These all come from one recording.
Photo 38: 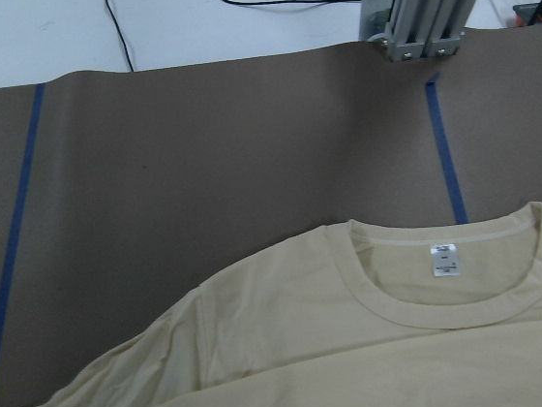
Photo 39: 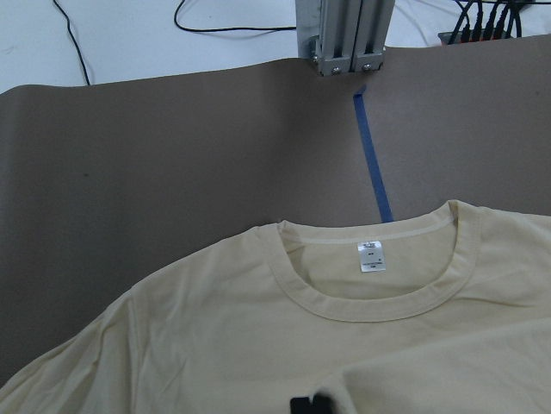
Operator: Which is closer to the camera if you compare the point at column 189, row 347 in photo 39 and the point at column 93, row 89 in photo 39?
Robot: the point at column 189, row 347 in photo 39
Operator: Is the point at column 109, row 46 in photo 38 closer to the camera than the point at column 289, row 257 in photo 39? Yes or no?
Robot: no
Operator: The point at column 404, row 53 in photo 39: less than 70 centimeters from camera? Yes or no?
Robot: yes
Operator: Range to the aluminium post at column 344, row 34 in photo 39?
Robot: 37.9 centimeters
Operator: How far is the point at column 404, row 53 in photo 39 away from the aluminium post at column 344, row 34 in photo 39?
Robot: 9.7 centimeters
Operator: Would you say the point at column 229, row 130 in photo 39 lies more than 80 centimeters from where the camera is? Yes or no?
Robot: no
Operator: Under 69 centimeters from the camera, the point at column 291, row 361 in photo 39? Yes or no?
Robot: yes
